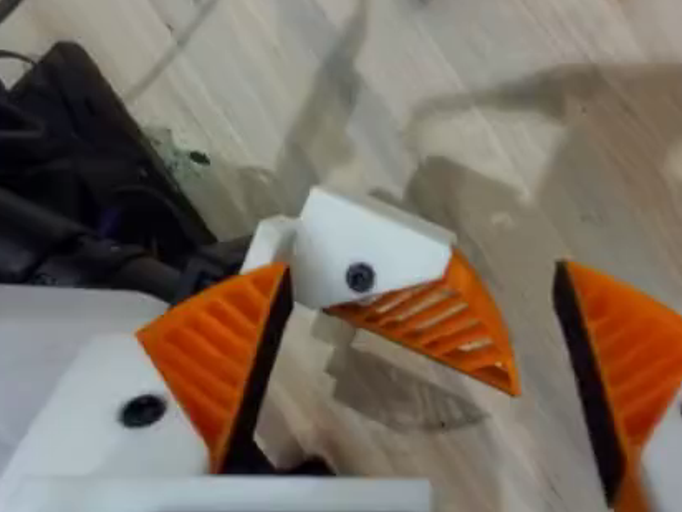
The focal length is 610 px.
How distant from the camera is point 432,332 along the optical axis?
0.213 metres

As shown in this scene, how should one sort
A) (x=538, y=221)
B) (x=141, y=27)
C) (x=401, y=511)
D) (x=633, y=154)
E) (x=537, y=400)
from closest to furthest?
(x=401, y=511), (x=633, y=154), (x=538, y=221), (x=537, y=400), (x=141, y=27)

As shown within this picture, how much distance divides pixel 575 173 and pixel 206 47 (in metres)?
0.241

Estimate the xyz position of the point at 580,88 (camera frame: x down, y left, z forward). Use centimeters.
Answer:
(-9.3, -13.2, 32.0)

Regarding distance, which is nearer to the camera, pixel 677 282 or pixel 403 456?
pixel 677 282

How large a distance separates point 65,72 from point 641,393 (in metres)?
0.416

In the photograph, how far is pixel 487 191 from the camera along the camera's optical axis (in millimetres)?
352

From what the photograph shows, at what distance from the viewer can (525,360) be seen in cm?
37.0

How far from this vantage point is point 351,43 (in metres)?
0.359

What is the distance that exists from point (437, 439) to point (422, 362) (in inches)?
2.24

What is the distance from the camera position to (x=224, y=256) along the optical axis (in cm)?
21.5

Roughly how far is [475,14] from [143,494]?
30.5 centimetres

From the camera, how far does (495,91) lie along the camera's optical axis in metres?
0.337

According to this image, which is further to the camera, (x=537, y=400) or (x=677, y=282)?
(x=537, y=400)

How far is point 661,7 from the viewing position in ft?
0.974

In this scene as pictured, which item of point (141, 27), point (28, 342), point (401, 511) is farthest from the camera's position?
point (141, 27)

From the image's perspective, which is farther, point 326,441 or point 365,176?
point 326,441

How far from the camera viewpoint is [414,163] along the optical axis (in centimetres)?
36.4

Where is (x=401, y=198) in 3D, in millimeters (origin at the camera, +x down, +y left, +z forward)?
(-36, -38, 372)

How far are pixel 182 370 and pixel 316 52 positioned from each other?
273 mm

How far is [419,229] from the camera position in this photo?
0.206m

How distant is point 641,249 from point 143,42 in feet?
1.105

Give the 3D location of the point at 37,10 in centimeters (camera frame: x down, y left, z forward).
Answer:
(-16.5, 20.2, 42.9)
